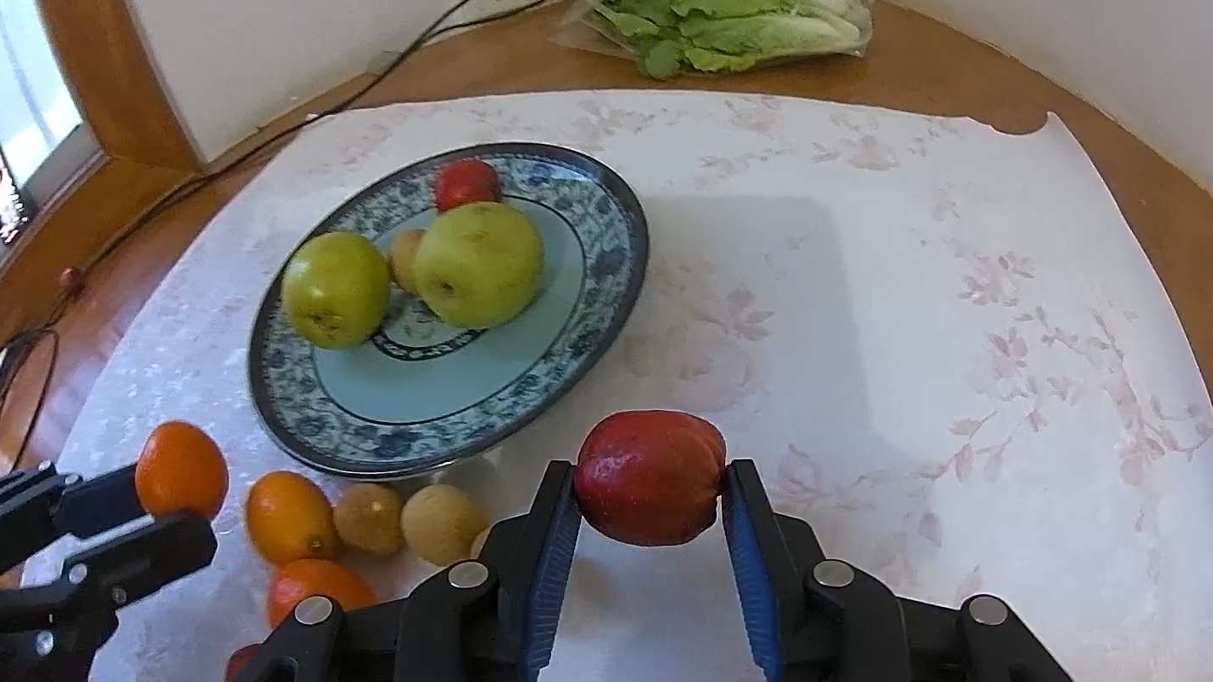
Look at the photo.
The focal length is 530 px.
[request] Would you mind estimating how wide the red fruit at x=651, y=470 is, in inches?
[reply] 1.2 inches, roughly.
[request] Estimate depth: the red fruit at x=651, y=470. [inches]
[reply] Approximately 4.1 inches.
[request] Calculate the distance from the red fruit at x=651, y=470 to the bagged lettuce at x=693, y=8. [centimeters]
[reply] Around 32.3 centimeters.
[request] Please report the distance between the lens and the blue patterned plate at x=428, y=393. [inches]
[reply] Close to 6.7 inches.
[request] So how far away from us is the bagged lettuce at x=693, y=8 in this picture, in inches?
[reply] Its depth is about 11.9 inches.
